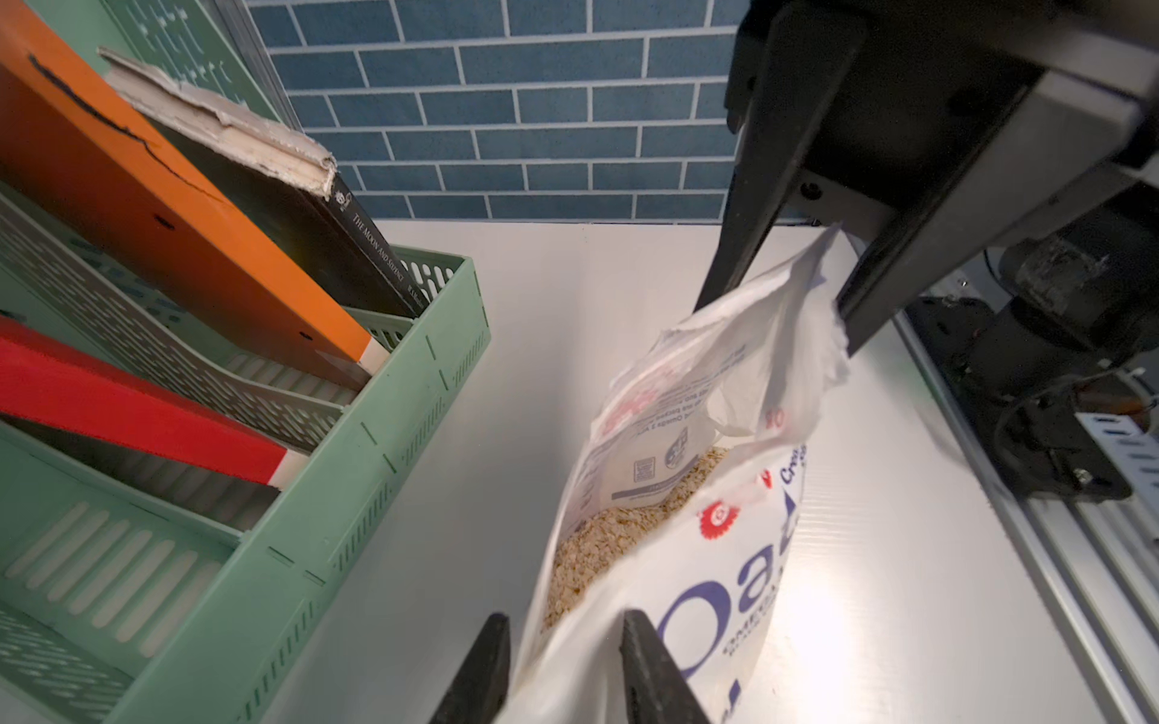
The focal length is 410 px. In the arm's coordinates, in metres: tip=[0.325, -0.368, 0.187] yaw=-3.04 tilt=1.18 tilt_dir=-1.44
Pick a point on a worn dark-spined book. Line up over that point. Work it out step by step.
Worn dark-spined book: at (275, 172)
Where the gripper would land: (566, 618)
Error right in the image ≈ -0.140 m
Error up in the image ≈ 0.178 m
Image right, in the arm's axes = (cos(yaw), sin(yaw)) = (cos(-3.04), sin(-3.04)) = (-0.995, -0.101)
Image up, in the arm's axes = (-sin(yaw), cos(yaw)) = (0.101, -0.995)
Move = error right × image right + error up × image up = -0.140 × (-0.995, -0.101) + 0.178 × (0.101, -0.995) = (0.157, -0.163) m
Target = tip + move = (0.325, -0.368) + (0.157, -0.163) = (0.482, -0.531) m
Distance to move = √(0.157² + (-0.163)²) = 0.226 m
Lined up already (within 0.02 m)? 0.226 ≥ 0.02, so no
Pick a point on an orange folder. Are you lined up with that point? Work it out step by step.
Orange folder: at (86, 157)
Where the gripper would land: (566, 618)
Error right in the image ≈ -0.169 m
Error up in the image ≈ 0.131 m
Image right, in the arm's axes = (cos(yaw), sin(yaw)) = (cos(-3.04), sin(-3.04)) = (-0.995, -0.101)
Image up, in the arm's axes = (-sin(yaw), cos(yaw)) = (0.101, -0.995)
Move = error right × image right + error up × image up = -0.169 × (-0.995, -0.101) + 0.131 × (0.101, -0.995) = (0.181, -0.113) m
Target = tip + move = (0.325, -0.368) + (0.181, -0.113) = (0.506, -0.481) m
Distance to move = √(0.181² + (-0.113)²) = 0.213 m
Lined up (within 0.02 m)? 0.213 ≥ 0.02, so no
